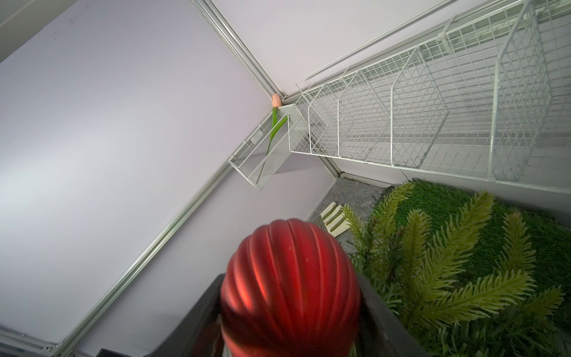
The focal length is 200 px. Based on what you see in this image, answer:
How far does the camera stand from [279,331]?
6.1cm

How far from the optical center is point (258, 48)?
628mm

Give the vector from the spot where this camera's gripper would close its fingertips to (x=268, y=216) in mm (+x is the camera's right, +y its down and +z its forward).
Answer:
(-76, 110, 709)

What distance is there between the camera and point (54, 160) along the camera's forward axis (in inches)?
21.50

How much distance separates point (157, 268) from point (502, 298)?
815mm

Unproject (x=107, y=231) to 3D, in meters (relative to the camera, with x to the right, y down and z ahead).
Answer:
(-0.546, 0.164, 0.607)

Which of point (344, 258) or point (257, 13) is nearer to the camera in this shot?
point (344, 258)

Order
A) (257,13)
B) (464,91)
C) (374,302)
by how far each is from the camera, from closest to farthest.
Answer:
(374,302) < (464,91) < (257,13)

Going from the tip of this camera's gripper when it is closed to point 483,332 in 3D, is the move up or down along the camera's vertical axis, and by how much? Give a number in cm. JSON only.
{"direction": "down", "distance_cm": 7.5}

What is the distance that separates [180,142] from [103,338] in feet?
2.035

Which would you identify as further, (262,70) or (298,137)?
(262,70)

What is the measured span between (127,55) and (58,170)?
35.4 cm

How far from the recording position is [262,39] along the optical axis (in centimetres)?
57.3

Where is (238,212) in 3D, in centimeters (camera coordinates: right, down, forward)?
(-18.5, 13.6, 75.6)

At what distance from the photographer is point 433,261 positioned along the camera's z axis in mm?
155

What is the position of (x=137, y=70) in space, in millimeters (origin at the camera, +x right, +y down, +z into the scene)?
(-446, -288, 595)

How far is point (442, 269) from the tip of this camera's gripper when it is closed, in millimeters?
131

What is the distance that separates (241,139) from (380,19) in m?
0.542

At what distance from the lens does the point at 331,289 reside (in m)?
0.066

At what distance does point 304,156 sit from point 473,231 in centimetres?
72.1

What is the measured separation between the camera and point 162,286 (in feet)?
2.230

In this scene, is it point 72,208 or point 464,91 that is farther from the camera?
point 72,208

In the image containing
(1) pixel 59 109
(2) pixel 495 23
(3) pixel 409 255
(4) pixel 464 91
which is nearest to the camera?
(3) pixel 409 255

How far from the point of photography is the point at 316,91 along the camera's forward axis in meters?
0.540

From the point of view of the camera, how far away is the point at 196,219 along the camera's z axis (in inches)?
27.58

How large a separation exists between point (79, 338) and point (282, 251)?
3.014ft

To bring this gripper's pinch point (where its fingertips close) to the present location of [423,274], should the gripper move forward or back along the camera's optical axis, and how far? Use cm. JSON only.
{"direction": "forward", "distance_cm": 6.6}
